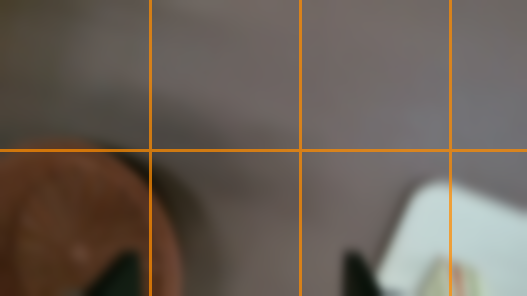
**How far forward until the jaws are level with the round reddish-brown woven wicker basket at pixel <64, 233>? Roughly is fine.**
Approx. 262 mm.

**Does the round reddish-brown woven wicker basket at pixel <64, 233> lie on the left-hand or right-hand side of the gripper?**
Left.

